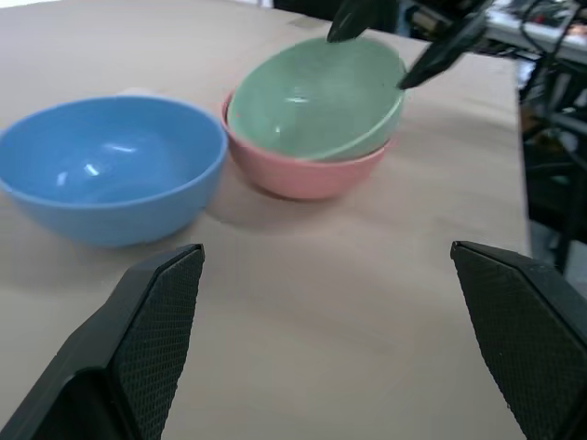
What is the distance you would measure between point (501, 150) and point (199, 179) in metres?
0.335

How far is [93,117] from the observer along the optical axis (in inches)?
10.54

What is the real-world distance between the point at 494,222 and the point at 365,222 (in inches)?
4.32

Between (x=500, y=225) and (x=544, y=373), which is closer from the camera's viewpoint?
(x=544, y=373)

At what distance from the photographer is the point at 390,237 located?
260 millimetres

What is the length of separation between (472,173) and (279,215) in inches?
7.79

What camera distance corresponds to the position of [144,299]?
67 mm

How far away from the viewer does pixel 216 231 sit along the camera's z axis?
0.812 ft

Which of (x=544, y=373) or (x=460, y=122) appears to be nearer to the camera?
(x=544, y=373)

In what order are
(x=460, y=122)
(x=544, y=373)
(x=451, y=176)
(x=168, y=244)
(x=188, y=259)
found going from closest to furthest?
(x=544, y=373)
(x=188, y=259)
(x=168, y=244)
(x=451, y=176)
(x=460, y=122)

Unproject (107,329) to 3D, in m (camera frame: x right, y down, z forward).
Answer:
(-0.031, 0.019, 0.061)

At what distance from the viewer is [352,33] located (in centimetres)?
27.1

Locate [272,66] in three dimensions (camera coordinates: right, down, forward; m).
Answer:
(-0.018, -0.128, 0.304)

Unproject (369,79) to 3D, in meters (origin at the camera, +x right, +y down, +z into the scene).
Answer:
(0.060, -0.111, 0.288)

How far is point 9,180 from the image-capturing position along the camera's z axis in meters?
0.209

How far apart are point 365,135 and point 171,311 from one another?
0.189 meters

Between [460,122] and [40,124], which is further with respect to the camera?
[460,122]

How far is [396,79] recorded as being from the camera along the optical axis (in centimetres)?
26.4

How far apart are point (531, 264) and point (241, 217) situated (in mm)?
205

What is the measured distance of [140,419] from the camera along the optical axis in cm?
6.3

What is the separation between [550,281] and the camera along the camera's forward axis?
0.229 feet

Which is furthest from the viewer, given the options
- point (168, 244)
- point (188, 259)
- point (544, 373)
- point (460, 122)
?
point (460, 122)

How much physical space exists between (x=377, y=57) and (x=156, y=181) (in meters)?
0.192
